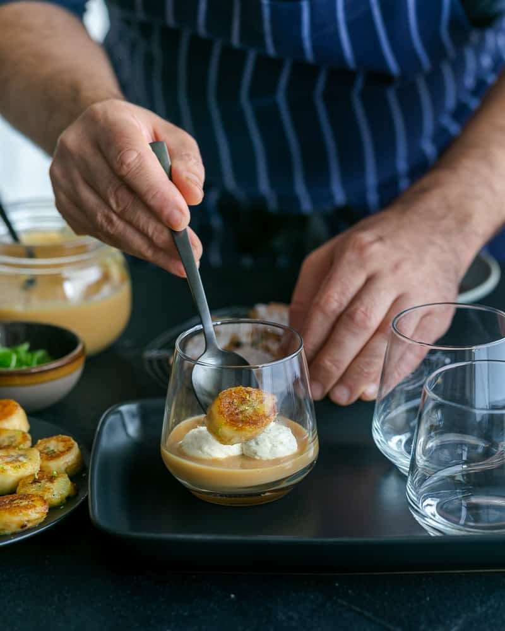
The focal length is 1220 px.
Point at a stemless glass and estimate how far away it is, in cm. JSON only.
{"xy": [268, 378], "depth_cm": 63.1}
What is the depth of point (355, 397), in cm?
75.6
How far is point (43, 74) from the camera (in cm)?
91.1
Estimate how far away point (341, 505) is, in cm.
65.6
